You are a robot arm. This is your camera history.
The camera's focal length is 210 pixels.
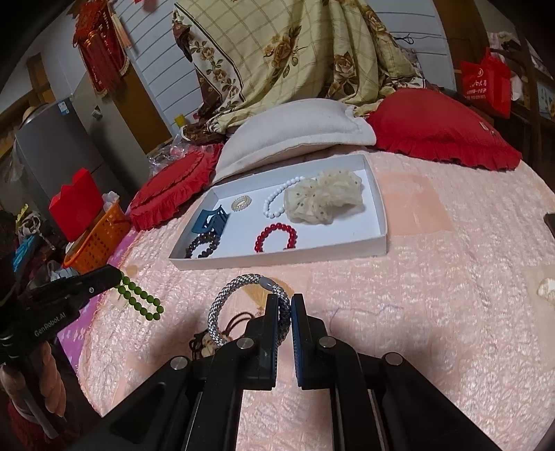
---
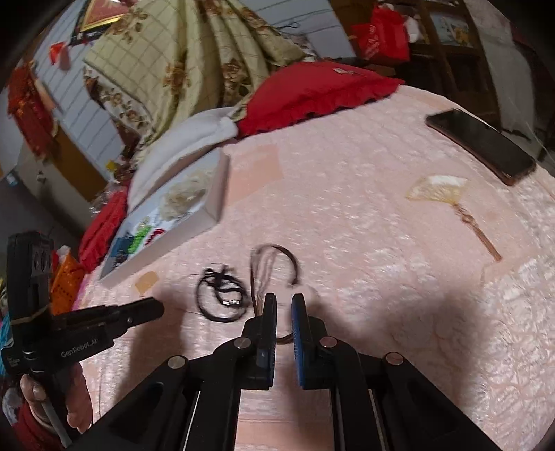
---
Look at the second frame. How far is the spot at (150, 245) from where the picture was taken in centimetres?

The spot at (150, 245) sits about 27.5 centimetres away.

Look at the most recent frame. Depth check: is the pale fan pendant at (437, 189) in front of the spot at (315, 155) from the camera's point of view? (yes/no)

yes

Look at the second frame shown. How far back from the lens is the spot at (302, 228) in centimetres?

It's about 19.8 centimetres away.

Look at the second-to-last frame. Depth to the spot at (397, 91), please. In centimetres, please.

41.4 centimetres.

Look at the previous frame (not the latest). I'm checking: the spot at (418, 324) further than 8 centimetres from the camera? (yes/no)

yes

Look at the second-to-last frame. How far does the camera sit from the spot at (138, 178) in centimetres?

It's 151.6 centimetres away.

